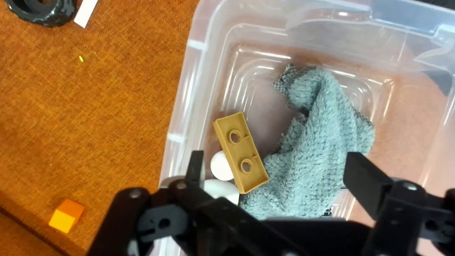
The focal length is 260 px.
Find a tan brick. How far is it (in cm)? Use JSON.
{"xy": [242, 150], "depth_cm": 30.1}
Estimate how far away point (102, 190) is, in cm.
34.7
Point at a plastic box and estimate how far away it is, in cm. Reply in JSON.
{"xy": [192, 103], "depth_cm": 19.6}
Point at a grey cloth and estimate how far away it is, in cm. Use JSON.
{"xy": [316, 145], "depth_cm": 27.5}
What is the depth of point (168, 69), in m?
0.315
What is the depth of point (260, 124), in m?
0.333
